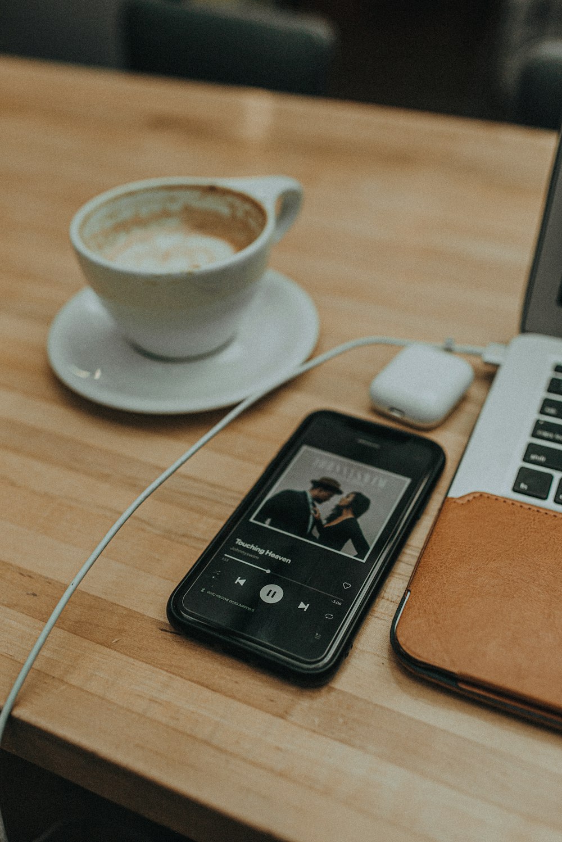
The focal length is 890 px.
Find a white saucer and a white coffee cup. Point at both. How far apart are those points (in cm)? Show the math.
White saucer: pixel (184, 380), depth ≈ 46.1 cm
White coffee cup: pixel (182, 255), depth ≈ 48.0 cm
Offset in the image plane ≈ 6.9 cm
Depth offset = 48.0 - 46.1 = 1.9 cm
Straight-line distance = √(offset in the image plane² + depth offset²) = √(6.9² + 1.9²) = 7.2 cm
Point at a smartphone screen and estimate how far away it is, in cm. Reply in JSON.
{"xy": [309, 543], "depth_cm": 37.9}
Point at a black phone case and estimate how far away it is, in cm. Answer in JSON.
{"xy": [361, 610], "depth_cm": 35.5}
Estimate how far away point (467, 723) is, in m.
0.329
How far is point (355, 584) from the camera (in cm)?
36.3
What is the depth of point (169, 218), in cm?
49.6
